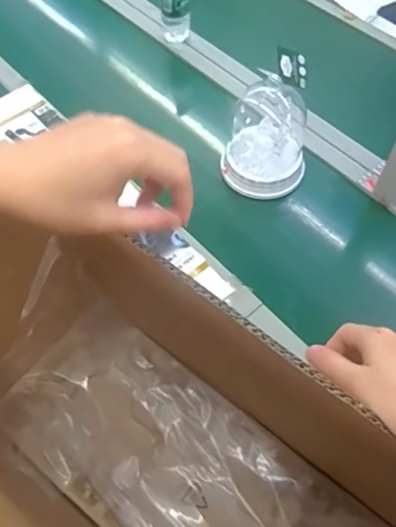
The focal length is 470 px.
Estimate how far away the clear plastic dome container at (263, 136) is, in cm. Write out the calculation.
Edge pixels: (264, 72), (264, 200)
Actual span ≈ 22.1 cm
Span in pixels = 200 - 72 = 128 px
Depth = focal length · actual span / span in pixels = 470 · 22.1 / 128 = 81.1 cm
